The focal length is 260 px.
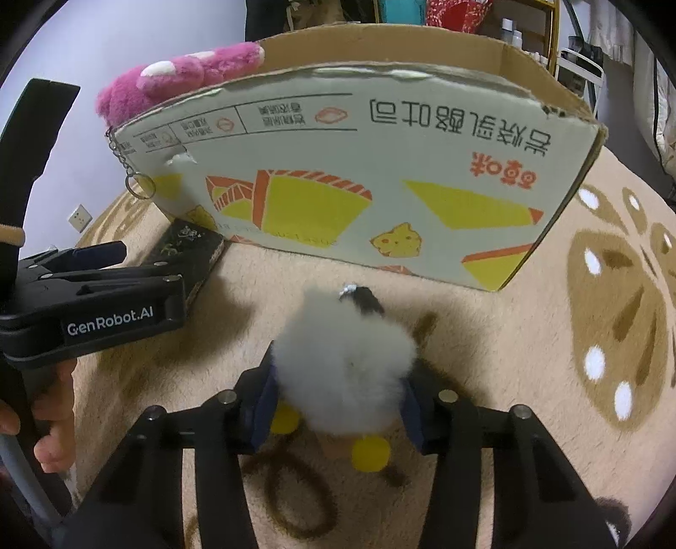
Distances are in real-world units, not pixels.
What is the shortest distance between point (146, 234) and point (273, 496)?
24.1 centimetres

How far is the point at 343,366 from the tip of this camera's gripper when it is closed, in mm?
44

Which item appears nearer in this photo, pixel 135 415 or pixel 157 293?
pixel 157 293

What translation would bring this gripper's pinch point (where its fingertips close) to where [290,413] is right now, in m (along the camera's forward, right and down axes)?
(-0.030, -0.021, 0.020)

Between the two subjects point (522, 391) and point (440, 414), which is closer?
point (440, 414)

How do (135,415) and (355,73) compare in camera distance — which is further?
(135,415)

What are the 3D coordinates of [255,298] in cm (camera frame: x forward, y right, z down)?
(15.0, -4.9, 1.1)

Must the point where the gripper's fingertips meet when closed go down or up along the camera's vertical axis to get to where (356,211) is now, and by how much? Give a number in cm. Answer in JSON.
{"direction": "up", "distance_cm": 6.6}

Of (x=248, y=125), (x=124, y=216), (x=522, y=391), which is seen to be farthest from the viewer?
(x=124, y=216)

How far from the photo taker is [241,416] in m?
0.071

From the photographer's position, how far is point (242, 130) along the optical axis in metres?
0.082

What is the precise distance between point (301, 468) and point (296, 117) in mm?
146

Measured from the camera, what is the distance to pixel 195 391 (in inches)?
4.88

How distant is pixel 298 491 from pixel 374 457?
0.151ft

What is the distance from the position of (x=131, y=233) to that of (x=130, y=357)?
0.469 ft

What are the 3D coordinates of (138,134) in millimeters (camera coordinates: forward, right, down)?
(88, -102, -75)

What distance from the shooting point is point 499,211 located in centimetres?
8.2

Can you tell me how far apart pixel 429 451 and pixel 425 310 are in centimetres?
7.9

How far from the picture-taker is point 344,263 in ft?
0.504

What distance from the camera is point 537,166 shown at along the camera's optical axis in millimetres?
59

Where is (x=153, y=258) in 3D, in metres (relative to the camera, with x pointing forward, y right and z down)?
(0.149, -0.129, -0.015)

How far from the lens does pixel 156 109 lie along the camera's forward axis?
0.074 m

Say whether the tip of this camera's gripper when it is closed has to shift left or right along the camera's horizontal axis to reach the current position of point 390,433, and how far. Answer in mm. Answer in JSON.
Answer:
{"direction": "right", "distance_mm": 23}

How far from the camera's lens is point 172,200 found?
5.57 inches

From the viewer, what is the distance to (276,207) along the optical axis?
4.84 inches

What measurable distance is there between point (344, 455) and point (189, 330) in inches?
4.61

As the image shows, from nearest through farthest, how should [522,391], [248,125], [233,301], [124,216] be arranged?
1. [248,125]
2. [522,391]
3. [233,301]
4. [124,216]
